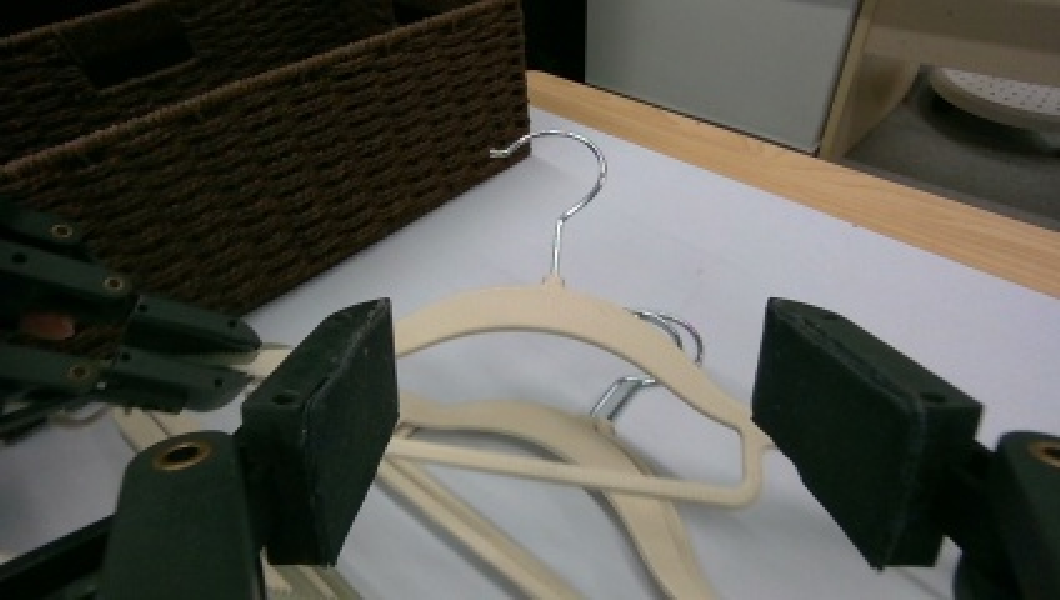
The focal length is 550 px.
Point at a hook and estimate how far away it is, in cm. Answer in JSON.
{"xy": [501, 153], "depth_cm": 39.2}
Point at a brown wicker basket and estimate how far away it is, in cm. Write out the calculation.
Position in the image: (226, 193)
Edge pixels: (251, 76), (322, 269)
Size in pixels = √((322 − 251)² + (269 − 76)²) = 206 px
True size ≈ 11.8 cm
Distance = focal length × true size / size in pixels = 550 × 11.8 / 206 = 31.5 cm
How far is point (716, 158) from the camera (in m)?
0.443
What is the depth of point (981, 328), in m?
0.271
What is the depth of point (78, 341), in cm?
27.4
